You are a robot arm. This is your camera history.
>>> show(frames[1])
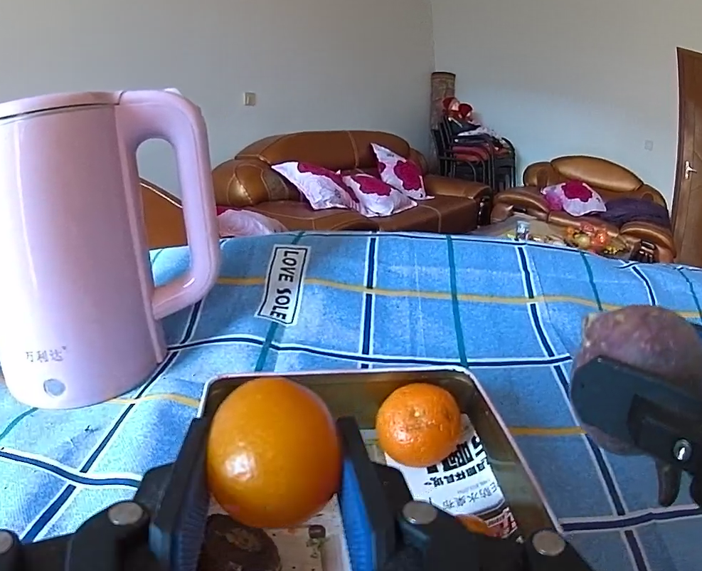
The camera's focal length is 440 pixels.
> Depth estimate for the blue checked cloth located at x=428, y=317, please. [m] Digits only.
0.368
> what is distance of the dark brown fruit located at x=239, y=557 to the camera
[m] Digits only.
0.137
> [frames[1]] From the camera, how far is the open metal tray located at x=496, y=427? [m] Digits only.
0.199
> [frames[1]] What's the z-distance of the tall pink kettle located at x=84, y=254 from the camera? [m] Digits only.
0.242
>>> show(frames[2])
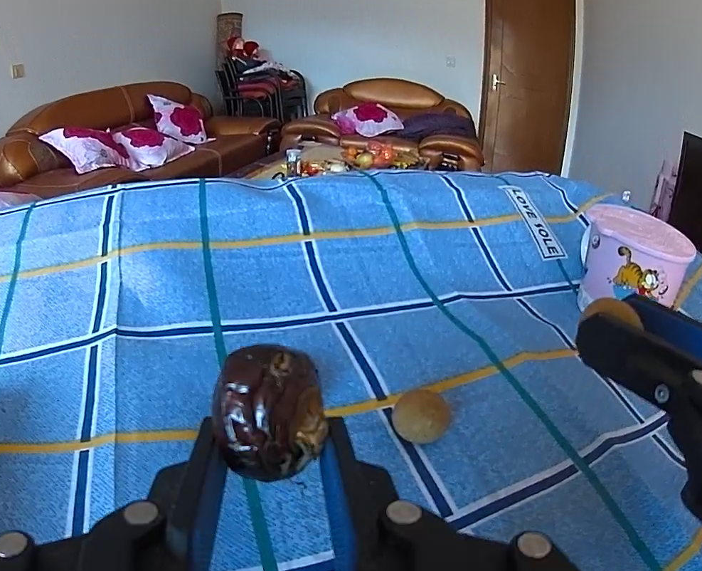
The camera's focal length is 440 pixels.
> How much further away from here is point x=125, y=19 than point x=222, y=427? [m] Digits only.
2.415
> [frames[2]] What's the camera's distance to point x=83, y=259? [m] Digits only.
0.279
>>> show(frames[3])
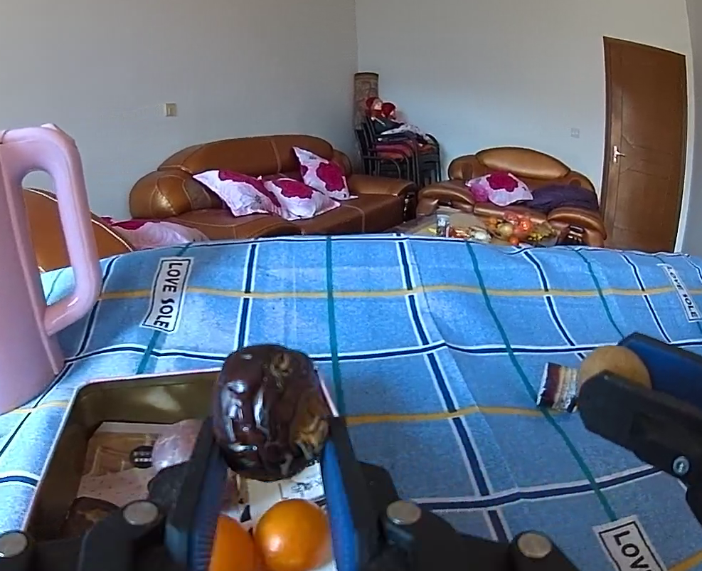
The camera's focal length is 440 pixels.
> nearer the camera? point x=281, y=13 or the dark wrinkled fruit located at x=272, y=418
dark wrinkled fruit located at x=272, y=418
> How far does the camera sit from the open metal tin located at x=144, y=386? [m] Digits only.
0.237
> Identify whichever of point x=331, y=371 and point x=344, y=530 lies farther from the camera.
point x=331, y=371
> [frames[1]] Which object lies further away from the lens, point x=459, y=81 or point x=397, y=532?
point x=459, y=81
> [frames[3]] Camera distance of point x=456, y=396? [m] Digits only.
0.300
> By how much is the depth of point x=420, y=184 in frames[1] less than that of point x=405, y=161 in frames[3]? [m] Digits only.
0.674
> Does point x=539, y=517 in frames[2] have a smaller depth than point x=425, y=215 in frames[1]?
Yes.
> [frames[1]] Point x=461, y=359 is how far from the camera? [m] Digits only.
0.331
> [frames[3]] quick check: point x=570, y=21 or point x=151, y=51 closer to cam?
point x=151, y=51
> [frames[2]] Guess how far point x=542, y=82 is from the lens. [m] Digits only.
3.557
